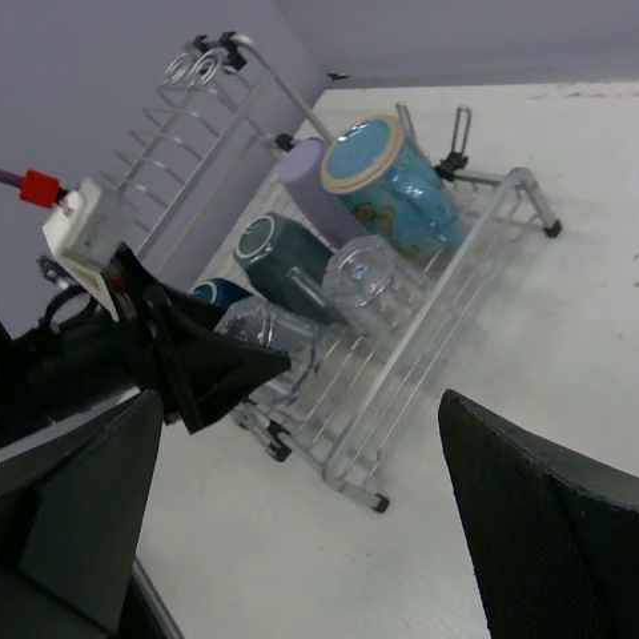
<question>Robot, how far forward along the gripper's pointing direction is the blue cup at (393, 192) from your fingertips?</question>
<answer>about 11.0 in</answer>
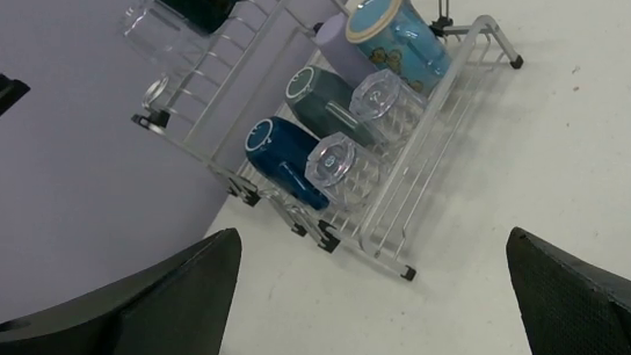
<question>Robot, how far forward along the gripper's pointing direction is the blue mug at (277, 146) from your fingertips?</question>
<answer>about 11.1 in</answer>
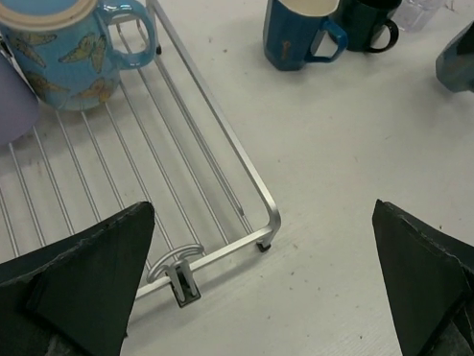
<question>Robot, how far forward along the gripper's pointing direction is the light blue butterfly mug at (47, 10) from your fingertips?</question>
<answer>about 8.0 in</answer>
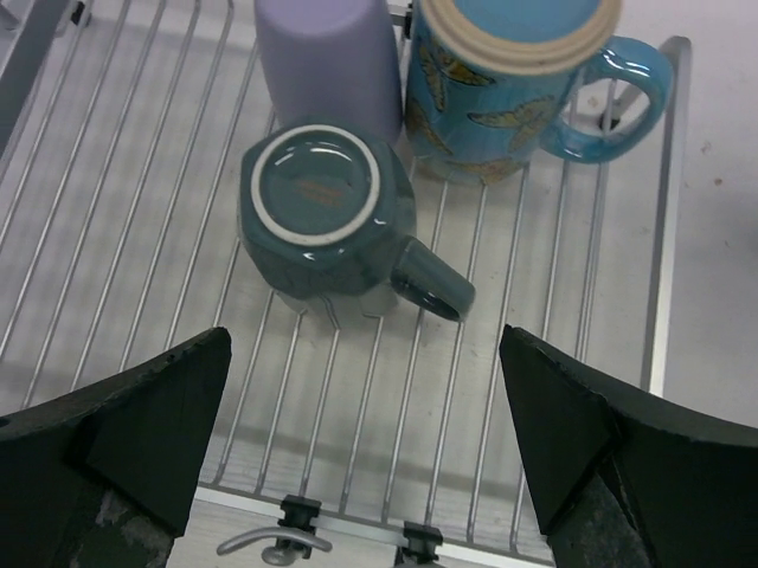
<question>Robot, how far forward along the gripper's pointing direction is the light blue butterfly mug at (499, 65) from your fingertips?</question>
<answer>about 4.0 in</answer>
